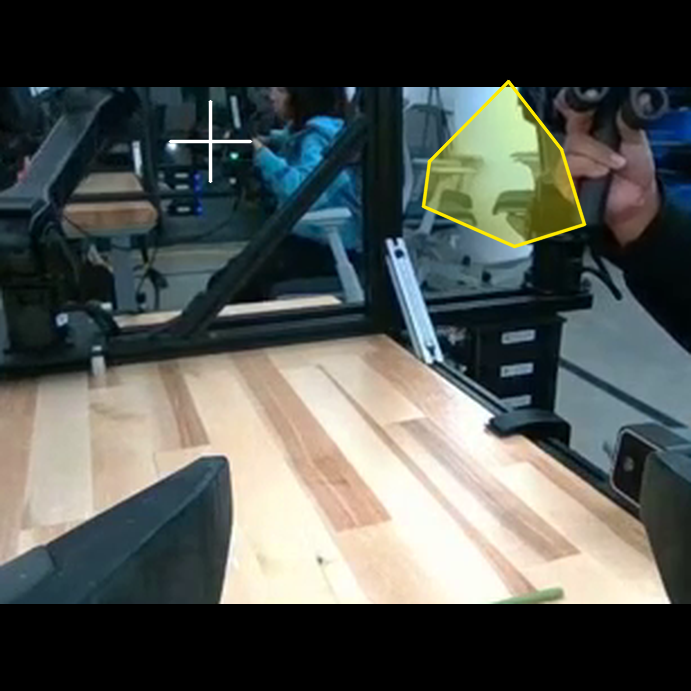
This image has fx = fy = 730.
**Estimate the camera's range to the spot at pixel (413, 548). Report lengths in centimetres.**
Approx. 44.2 centimeters

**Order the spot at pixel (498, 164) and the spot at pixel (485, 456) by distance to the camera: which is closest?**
The spot at pixel (485, 456)

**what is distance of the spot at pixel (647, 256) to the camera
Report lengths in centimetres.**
Approx. 57.2 centimeters

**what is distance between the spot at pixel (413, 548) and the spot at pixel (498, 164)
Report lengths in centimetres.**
Approx. 384.0 centimeters

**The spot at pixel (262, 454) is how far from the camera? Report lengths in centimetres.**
Approx. 56.9 centimeters

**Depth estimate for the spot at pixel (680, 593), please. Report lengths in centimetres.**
Approx. 9.3 centimeters

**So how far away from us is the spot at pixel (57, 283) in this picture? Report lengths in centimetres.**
Approx. 72.1 centimeters

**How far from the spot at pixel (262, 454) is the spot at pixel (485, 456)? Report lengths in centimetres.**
Approx. 17.2 centimeters

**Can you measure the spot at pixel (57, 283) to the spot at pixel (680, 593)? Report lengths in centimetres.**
Approx. 71.2 centimeters

